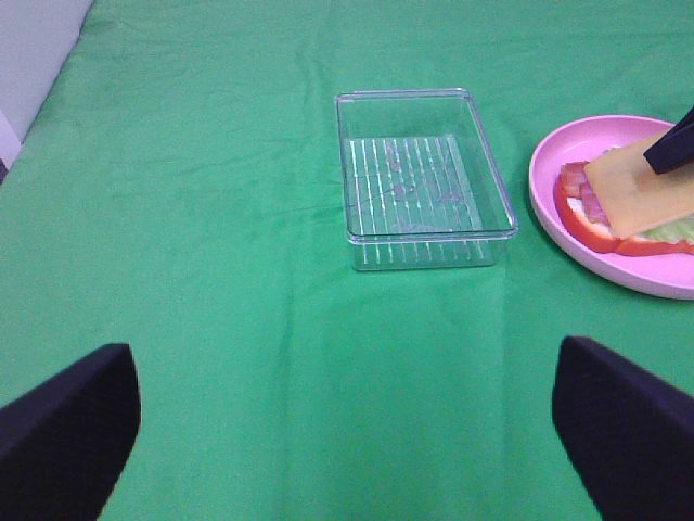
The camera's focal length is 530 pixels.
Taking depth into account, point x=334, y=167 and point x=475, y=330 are 21.3 cm apart.
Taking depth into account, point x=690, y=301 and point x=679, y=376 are 7.2 cm apart.
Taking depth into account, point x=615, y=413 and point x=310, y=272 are 35.2 cm apart.
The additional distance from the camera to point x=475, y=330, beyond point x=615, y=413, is 31.1 cm.
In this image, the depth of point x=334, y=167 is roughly 52.7 cm.
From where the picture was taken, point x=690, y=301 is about 42.8 cm away.
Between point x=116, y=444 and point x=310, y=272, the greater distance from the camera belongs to point x=310, y=272.
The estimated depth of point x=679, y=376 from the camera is 38.7 cm.
